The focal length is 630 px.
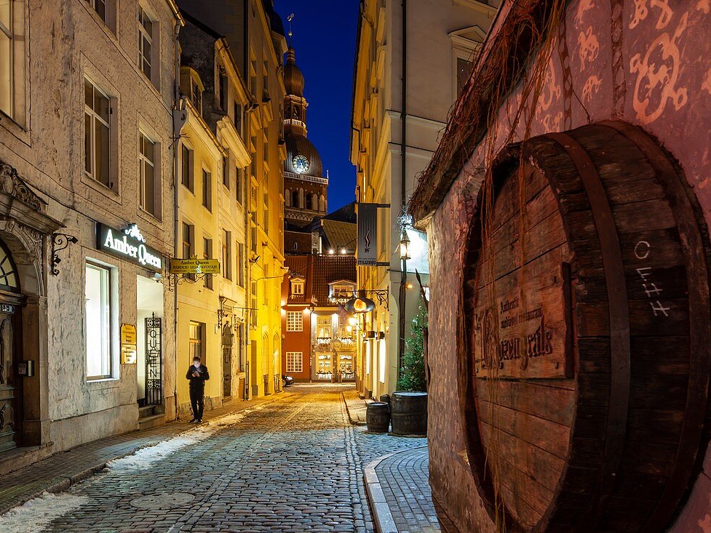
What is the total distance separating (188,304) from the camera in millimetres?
18774

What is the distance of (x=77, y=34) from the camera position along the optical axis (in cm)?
1173

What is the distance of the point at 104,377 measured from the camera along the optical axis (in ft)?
41.6

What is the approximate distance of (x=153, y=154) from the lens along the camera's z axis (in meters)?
16.5

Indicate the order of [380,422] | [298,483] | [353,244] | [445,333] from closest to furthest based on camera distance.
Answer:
[445,333] → [298,483] → [380,422] → [353,244]

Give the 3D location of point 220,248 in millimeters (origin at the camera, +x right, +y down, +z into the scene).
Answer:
(-5051, -682, 23679)

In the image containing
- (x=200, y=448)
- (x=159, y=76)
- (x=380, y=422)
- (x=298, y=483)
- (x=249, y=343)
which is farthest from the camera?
(x=249, y=343)

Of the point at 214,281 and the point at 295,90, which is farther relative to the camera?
the point at 295,90

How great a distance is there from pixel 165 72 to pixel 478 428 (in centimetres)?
1631

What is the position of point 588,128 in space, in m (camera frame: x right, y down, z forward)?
(0.71, -0.42, 1.97)

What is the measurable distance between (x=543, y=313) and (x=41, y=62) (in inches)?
419

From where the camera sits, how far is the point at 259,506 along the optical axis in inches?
274

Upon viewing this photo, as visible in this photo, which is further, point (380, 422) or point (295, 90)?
point (295, 90)

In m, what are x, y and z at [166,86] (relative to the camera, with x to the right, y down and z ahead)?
(-5.16, -4.91, 17.19)

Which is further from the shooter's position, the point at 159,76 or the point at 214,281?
the point at 214,281

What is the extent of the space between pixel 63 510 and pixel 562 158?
686 cm

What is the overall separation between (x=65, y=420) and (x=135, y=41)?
9.12m

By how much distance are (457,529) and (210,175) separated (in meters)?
19.4

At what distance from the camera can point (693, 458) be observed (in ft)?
5.18

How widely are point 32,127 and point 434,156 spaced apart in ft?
24.8

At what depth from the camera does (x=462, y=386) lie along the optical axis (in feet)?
10.9

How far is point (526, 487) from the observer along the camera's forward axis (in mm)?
2323

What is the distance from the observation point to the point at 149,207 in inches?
640
